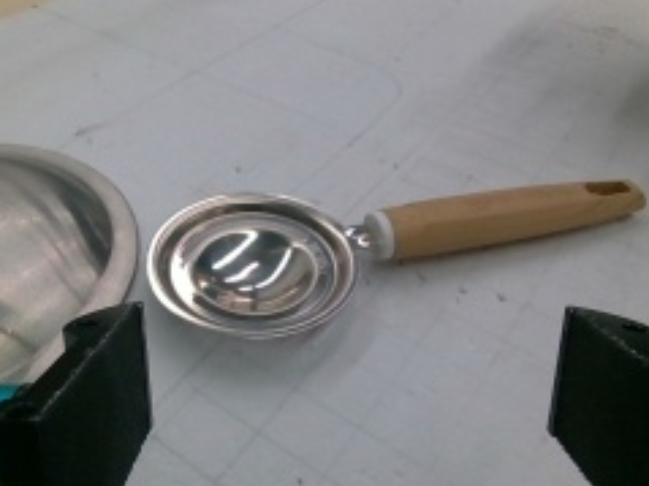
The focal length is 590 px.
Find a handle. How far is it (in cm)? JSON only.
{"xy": [435, 226], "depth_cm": 21.7}
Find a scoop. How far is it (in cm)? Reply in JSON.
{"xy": [251, 253], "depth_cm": 21.2}
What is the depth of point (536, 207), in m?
0.23
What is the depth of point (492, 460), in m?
0.17
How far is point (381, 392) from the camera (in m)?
0.19
